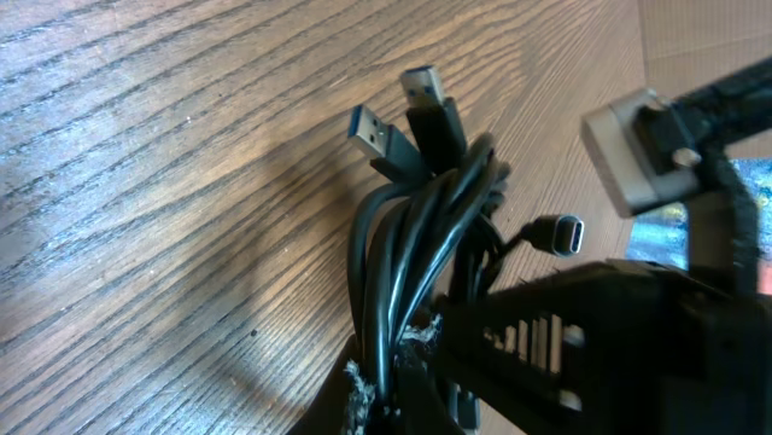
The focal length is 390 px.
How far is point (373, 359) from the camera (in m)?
0.078
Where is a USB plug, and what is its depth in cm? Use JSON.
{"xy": [401, 151], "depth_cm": 14.0}
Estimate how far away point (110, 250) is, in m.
0.108
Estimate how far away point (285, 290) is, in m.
0.151
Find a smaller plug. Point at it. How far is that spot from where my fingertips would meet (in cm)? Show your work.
Where the fingertips would meet: at (383, 357), depth ≈ 9.5 cm
Smaller plug: at (553, 233), depth ≈ 15.0 cm
Forward = object depth − fingertip depth = 15.0 − 9.5 = 5.5 cm
Right of the fingertips ≈ 6.5 cm
Down from the fingertips ≈ -2.8 cm
Straight-line distance = √(forward² + right² + down²) = √(5.5² + 6.5² + (-2.8)²) = 9.0 cm
